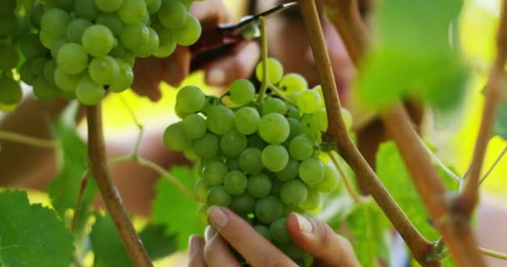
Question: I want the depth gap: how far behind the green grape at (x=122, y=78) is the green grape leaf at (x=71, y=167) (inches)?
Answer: 9.2 inches

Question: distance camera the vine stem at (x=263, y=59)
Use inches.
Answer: 19.7 inches

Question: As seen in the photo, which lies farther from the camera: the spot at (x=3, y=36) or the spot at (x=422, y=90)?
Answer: the spot at (x=3, y=36)

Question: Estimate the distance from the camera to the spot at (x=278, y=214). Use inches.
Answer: 20.1 inches

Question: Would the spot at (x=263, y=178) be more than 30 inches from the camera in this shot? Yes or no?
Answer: no

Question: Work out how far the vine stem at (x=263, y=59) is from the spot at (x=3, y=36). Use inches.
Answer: 5.5 inches

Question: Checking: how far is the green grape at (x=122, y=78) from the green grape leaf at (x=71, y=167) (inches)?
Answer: 9.8 inches

